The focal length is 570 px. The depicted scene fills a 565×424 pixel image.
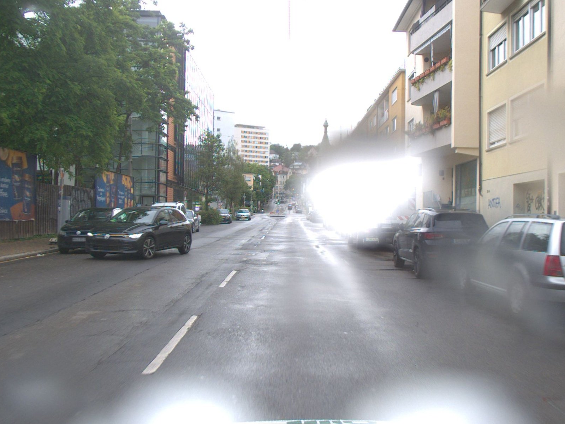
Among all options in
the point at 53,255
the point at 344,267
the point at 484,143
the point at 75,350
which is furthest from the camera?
the point at 484,143

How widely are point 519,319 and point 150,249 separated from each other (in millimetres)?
11197

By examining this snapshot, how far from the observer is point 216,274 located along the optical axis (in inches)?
525

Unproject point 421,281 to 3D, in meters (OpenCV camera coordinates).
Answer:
(3.03, 1.44, 12.38)

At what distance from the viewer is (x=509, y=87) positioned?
66.8 feet

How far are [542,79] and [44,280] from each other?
50.2 feet

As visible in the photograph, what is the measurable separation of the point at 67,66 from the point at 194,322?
17159 mm

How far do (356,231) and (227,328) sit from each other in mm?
18982

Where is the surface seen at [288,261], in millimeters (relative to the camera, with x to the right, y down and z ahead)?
(176, 1349, 16361)

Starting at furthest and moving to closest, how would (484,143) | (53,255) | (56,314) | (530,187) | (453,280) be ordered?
(484,143)
(530,187)
(53,255)
(453,280)
(56,314)

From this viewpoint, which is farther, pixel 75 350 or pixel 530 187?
pixel 530 187

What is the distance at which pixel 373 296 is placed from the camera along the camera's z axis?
10.1 meters

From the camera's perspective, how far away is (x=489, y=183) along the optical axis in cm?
2231

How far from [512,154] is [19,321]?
17344mm

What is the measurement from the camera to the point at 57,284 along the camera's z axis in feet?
36.2

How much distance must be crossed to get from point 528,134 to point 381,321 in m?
13.3

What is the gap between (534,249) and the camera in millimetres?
7962

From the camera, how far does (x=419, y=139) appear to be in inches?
1249

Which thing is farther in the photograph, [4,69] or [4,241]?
[4,241]

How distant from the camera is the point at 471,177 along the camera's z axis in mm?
28724

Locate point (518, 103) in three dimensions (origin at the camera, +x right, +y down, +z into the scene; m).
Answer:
(8.23, -3.60, 19.58)

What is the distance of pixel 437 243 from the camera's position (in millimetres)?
12870

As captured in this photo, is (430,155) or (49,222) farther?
(430,155)
